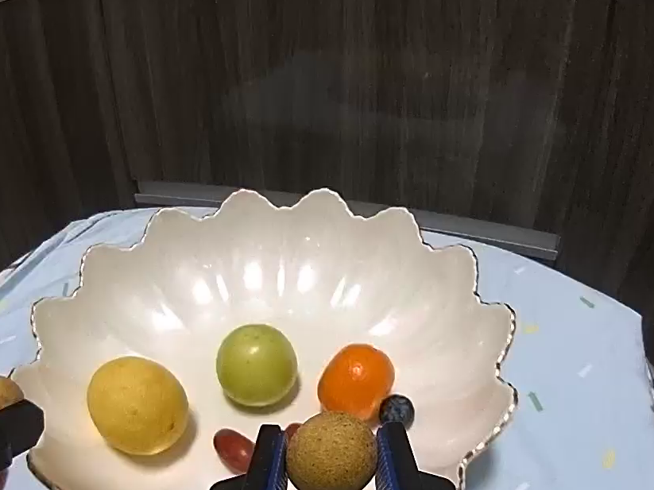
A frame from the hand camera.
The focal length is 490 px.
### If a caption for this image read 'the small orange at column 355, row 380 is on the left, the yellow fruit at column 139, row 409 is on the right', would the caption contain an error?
yes

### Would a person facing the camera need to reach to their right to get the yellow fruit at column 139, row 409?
yes

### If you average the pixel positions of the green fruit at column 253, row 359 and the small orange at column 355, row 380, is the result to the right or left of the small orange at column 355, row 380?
left

